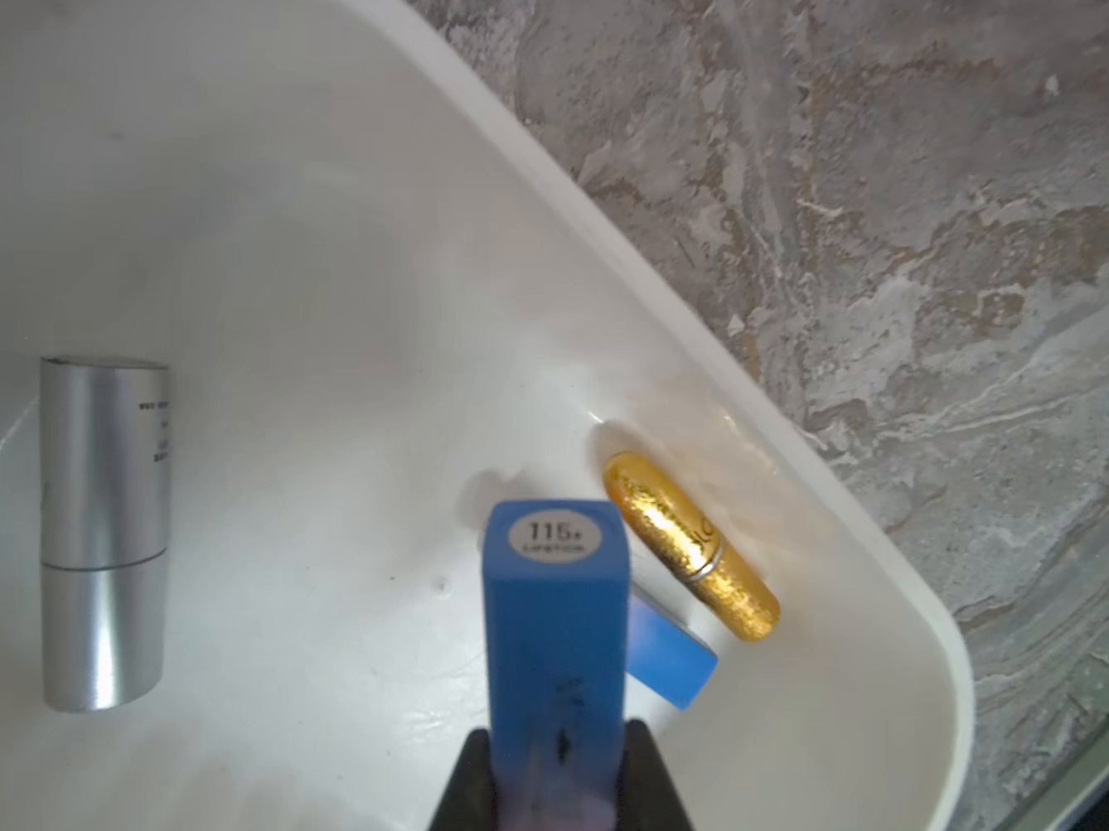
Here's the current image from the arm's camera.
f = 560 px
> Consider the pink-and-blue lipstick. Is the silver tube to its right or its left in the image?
Left
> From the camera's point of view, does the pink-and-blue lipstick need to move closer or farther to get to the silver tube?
Farther
